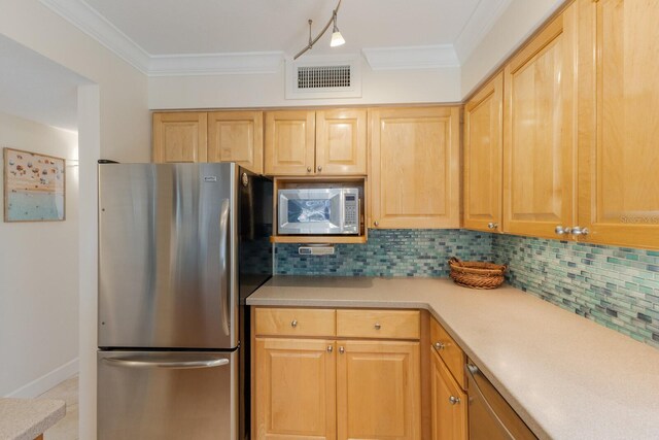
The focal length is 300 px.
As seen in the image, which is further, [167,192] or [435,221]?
[435,221]

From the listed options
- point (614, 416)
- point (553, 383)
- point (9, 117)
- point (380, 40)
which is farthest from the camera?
point (9, 117)

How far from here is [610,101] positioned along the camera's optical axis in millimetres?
835

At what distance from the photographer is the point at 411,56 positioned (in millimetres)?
1865

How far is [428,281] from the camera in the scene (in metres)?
1.98

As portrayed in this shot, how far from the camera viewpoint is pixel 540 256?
1576 mm

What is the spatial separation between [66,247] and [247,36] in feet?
7.68

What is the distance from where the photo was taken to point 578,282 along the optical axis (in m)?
1.32

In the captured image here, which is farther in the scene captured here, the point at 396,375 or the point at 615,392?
the point at 396,375

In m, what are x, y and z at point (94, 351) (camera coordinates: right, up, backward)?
(-1.25, -0.70, -1.58)

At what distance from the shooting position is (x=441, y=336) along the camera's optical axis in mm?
1373

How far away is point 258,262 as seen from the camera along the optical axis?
1.85 metres

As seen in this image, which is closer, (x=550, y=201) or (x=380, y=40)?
(x=550, y=201)

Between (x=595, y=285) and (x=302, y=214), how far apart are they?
1.44m

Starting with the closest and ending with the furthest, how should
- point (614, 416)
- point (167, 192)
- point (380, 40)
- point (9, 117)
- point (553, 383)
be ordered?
point (614, 416), point (553, 383), point (167, 192), point (380, 40), point (9, 117)

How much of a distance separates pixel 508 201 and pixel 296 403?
1.50 m

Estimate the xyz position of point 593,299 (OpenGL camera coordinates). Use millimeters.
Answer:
(1100, -330, -1237)

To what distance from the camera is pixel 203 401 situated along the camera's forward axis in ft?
4.88

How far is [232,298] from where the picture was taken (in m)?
1.48

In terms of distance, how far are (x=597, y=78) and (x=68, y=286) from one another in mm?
3604

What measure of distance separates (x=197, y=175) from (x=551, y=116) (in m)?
1.52

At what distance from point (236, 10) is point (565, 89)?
4.89ft

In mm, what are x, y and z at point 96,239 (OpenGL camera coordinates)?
(-1252, -105, -1595)
